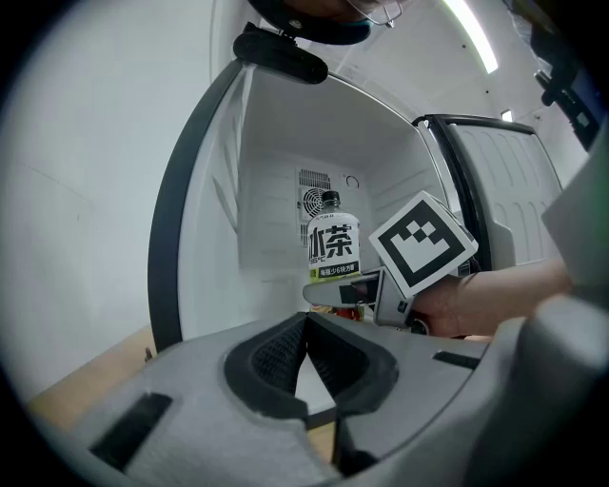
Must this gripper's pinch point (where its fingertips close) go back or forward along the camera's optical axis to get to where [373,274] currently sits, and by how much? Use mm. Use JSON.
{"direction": "forward", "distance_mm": 28}

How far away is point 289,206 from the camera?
1.025 feet

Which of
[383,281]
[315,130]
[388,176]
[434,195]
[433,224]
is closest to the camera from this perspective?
[433,224]

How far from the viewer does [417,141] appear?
0.776ft

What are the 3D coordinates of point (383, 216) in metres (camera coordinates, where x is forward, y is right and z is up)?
(0.349, 0.206, 0.068)

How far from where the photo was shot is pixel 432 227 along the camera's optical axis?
91 millimetres

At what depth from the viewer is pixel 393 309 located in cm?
11.6

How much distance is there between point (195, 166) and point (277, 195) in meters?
0.242

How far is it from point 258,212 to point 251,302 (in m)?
0.182

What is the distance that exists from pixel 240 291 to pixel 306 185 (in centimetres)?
27.9

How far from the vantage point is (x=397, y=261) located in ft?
0.364

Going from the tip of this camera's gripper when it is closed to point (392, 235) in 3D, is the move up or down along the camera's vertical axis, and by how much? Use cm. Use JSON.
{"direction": "up", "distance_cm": 6.0}

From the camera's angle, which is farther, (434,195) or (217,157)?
(434,195)

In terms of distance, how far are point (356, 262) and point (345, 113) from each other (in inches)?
11.13

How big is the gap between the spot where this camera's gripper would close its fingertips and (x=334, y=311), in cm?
7.9

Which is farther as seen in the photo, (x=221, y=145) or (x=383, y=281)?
(x=383, y=281)

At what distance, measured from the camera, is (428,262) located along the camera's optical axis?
0.091m

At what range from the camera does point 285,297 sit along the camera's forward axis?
0.924 feet

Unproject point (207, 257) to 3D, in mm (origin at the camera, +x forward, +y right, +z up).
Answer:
(97, -74, -12)

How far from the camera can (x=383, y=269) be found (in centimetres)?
12.7

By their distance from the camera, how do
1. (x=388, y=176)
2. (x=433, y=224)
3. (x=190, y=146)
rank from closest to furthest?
1. (x=190, y=146)
2. (x=433, y=224)
3. (x=388, y=176)

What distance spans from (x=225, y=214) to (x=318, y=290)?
14.4 centimetres

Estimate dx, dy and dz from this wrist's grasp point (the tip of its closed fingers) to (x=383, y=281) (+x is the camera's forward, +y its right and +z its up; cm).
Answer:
(1.6, 6.7, 1.6)

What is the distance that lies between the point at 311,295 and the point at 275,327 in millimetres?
110

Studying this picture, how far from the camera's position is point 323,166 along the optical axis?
363 millimetres

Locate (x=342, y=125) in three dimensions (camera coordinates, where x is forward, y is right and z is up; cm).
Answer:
(24.8, 7.9, 24.7)

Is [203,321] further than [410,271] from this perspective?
No
